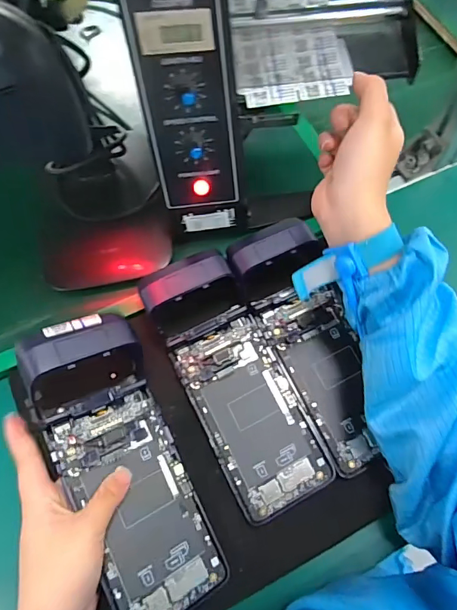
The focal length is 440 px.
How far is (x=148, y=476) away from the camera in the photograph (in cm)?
34.6

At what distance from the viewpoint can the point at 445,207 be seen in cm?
50.6

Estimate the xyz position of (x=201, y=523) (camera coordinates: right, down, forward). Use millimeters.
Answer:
(-18, 167, 342)

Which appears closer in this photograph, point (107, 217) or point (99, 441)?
point (99, 441)

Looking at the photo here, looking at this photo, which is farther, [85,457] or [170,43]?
[85,457]

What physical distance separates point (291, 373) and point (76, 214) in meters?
0.252

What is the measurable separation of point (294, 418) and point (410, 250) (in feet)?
0.566

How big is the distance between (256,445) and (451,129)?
1.217 feet

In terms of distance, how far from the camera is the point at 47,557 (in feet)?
0.950

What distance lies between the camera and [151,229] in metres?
0.439

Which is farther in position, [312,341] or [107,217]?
[107,217]

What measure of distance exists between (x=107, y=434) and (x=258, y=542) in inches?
5.87

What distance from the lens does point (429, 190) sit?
0.494 m

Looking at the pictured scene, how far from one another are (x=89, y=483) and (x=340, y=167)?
28.4 cm

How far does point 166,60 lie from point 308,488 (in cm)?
33.7

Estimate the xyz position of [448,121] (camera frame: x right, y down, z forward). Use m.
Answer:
(0.232, -0.193, 0.432)

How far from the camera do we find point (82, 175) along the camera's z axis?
0.446 meters

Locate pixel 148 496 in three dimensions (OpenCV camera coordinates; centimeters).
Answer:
(-5.7, 14.3, 34.0)

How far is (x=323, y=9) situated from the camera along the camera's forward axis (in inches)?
13.28

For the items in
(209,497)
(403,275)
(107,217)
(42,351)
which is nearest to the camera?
(403,275)

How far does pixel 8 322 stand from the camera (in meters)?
0.428

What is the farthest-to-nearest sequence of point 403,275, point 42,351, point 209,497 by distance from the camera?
1. point 209,497
2. point 42,351
3. point 403,275

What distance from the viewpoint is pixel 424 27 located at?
23.11 inches
